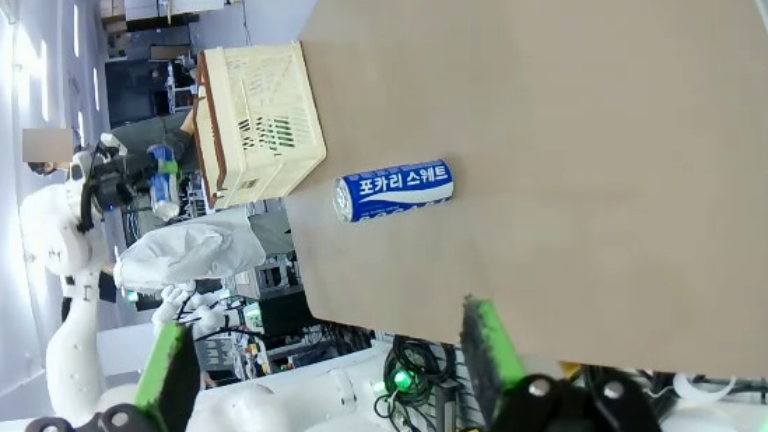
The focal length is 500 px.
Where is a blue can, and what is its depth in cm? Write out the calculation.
Location: (389, 190)
Edges: (335, 202), (452, 177)
Apparent span = √((452 − 335)² + (202 − 177)²) = 120 px
Actual span ≈ 13.8 cm
Depth = focal length × actual span ÷ apparent span = 500 × 13.8 ÷ 120 = 57.5 cm
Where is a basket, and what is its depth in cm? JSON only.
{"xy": [259, 137], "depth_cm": 91.8}
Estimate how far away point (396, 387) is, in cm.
101.4
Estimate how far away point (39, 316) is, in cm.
374.4
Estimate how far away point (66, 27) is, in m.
4.952
